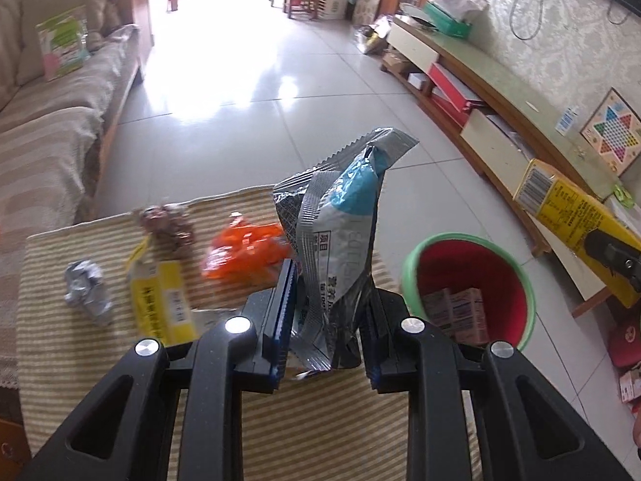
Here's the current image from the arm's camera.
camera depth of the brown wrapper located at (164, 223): 13 in
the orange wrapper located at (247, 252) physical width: 3 in
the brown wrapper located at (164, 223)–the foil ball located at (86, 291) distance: 5 in
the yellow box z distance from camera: 11 in
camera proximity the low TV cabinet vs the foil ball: the foil ball
